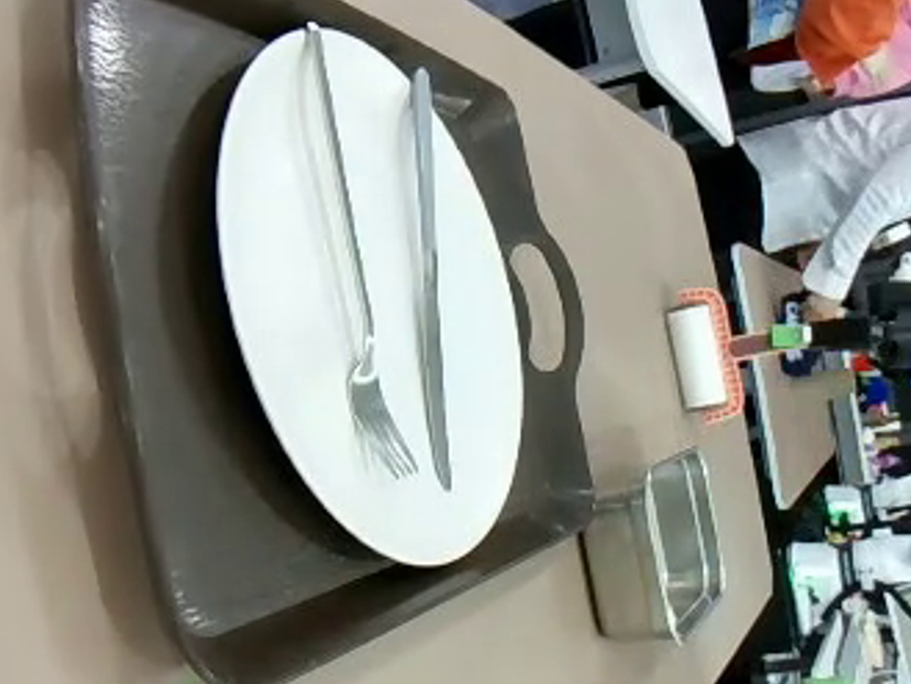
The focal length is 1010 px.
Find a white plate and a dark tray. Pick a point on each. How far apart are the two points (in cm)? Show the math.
White plate: pixel (289, 278), depth ≈ 40.0 cm
Dark tray: pixel (269, 594), depth ≈ 37.6 cm
Gap across the image ≈ 12.5 cm
Depth gap = 40.0 - 37.6 = 2.4 cm
Distance = √(gap across the image² + depth gap²) = √(12.5² + 2.4²) = 12.7 cm
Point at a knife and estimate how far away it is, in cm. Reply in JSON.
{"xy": [419, 84], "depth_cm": 50.9}
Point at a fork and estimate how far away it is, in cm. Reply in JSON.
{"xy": [375, 422], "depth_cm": 44.7}
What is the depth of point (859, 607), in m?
2.517
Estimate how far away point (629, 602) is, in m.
0.667
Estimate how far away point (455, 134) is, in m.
0.596
